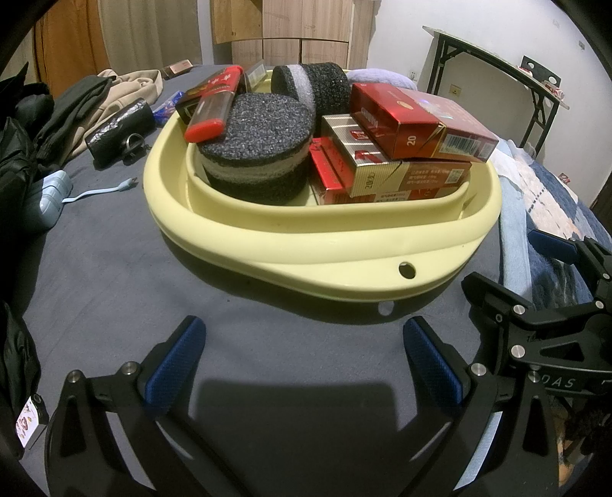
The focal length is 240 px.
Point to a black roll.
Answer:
(118, 129)

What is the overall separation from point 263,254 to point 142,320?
7.9 cm

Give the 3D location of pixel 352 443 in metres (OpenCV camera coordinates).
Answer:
(0.021, 0.083, 0.076)

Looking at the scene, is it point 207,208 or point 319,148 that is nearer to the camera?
point 207,208

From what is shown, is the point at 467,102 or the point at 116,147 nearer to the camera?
the point at 116,147

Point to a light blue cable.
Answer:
(100, 190)

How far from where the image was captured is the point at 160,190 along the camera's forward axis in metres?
0.09

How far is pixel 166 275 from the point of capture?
4.40 inches

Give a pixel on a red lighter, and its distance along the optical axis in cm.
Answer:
(214,107), 9.5 cm

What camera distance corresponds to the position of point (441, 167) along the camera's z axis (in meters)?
0.11

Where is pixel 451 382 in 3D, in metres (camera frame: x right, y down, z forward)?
(0.051, 0.045, 0.061)

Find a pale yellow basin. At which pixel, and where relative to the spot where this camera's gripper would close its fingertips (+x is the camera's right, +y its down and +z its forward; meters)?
[306, 249], offset (0.001, -0.036, -0.051)

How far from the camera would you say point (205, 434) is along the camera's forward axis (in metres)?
0.07

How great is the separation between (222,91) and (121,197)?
0.12 m

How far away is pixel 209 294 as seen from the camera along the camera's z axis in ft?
0.36

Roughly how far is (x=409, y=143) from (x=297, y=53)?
1.74m

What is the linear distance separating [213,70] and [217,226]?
1.412 feet

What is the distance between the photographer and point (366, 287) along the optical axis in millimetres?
76

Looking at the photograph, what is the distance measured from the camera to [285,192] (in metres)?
0.12

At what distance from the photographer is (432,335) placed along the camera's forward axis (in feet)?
0.28

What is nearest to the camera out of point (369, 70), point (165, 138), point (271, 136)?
point (271, 136)
